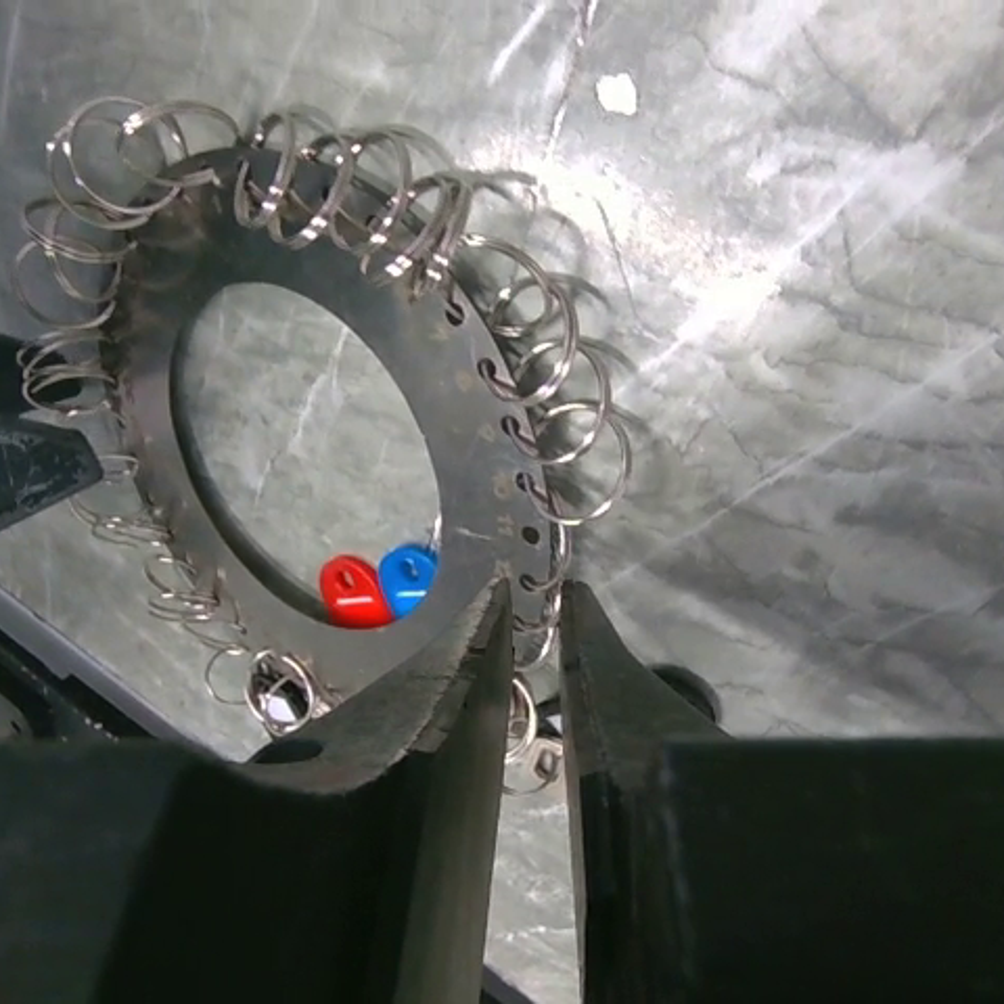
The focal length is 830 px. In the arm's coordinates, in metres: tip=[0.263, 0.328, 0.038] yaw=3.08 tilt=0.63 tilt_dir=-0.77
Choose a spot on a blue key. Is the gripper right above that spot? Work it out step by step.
Blue key: at (406, 576)
Spot straight below the gripper: (593, 540)
Gap right in the image ≈ -0.047 m
Gap up in the image ≈ -0.021 m
Image right, in the arm's axes = (cos(yaw), sin(yaw)) = (cos(3.08), sin(3.08)) = (-0.998, 0.062)
Image up, in the arm's axes = (-sin(yaw), cos(yaw)) = (-0.062, -0.998)
Move = gap right × image right + gap up × image up = -0.047 × (-0.998, 0.062) + (-0.021) × (-0.062, -0.998) = (0.048, 0.018) m
Goal = tip + move = (0.263, 0.328) + (0.048, 0.018) = (0.311, 0.346) m
Length of the move = √(0.048² + 0.018²) = 0.051 m
Lined up (within 0.02 m)? 0.051 ≥ 0.02, so no
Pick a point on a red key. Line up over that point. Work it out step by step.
Red key: at (352, 592)
Spot straight below the gripper: (593, 540)
Gap right in the image ≈ -0.065 m
Gap up in the image ≈ -0.031 m
Image right, in the arm's axes = (cos(yaw), sin(yaw)) = (cos(3.08), sin(3.08)) = (-0.998, 0.062)
Image up, in the arm's axes = (-sin(yaw), cos(yaw)) = (-0.062, -0.998)
Move = gap right × image right + gap up × image up = -0.065 × (-0.998, 0.062) + (-0.031) × (-0.062, -0.998) = (0.067, 0.027) m
Goal = tip + move = (0.263, 0.328) + (0.067, 0.027) = (0.330, 0.355) m
Length of the move = √(0.067² + 0.027²) = 0.072 m
Lined up already (within 0.02 m)? 0.072 ≥ 0.02, so no
